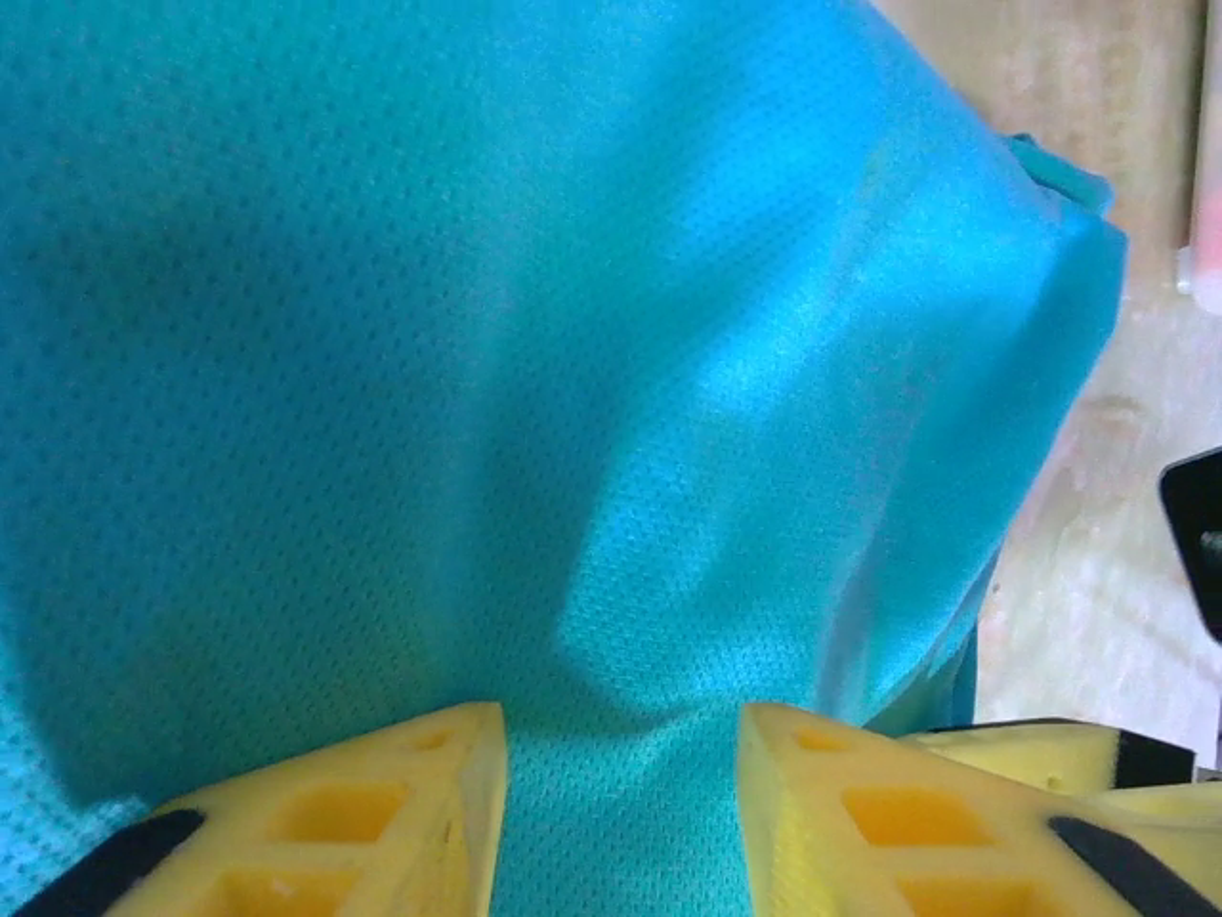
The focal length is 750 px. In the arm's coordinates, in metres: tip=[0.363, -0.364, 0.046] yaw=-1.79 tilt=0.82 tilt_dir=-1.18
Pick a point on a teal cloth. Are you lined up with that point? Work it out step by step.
Teal cloth: at (600, 367)
Spot straight below the gripper: (595, 681)
Error right in the picture ≈ -0.001 m
Error up in the picture ≈ 0.041 m
Picture right, in the arm's axes = (cos(yaw), sin(yaw)) = (cos(-1.79), sin(-1.79)) = (-0.217, -0.976)
Picture up, in the arm's axes = (-sin(yaw), cos(yaw)) = (0.976, -0.217)
Move = error right · picture right + error up · picture up = -0.001 · (-0.217, -0.976) + 0.041 · (0.976, -0.217) = (0.040, -0.008) m
New position = tip + move = (0.363, -0.364) + (0.040, -0.008) = (0.403, -0.372) m
Length of the move = √(0.040² + (-0.008)²) = 0.041 m
Lined up (within 0.02 m)? 0.041 ≥ 0.02, so no
